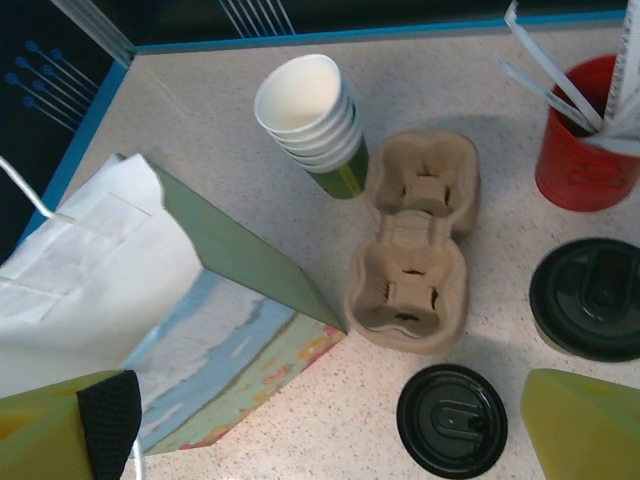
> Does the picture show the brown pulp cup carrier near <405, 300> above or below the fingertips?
Above.
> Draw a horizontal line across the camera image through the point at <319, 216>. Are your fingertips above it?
No.
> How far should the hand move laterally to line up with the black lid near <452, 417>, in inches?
Right by 4.4 inches.
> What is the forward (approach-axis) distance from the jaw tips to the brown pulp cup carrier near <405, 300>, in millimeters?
250 millimeters.
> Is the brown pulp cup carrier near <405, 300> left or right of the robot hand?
Right.
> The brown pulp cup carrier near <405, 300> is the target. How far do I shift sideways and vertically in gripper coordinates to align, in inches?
Right by 3.1 inches, down by 5.7 inches.
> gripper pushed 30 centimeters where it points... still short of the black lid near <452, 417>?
No.
